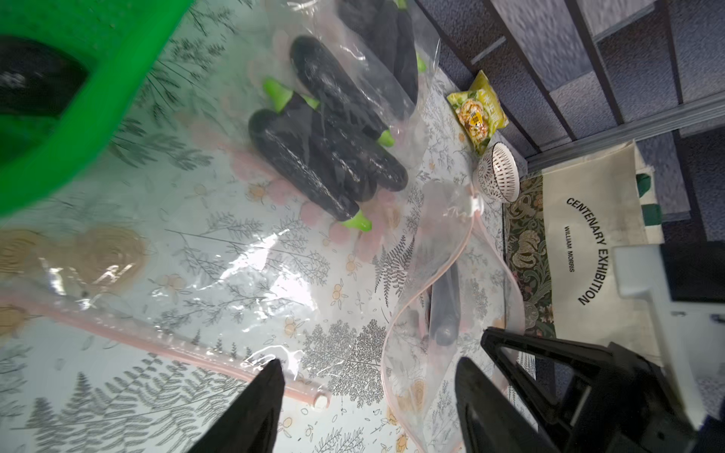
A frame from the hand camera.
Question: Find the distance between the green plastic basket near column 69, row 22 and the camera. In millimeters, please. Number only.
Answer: 188

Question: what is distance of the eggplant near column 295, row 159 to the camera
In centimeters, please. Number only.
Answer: 24.9

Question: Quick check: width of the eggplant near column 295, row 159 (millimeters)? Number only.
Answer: 40

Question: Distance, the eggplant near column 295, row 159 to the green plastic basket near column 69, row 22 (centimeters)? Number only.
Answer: 18.1

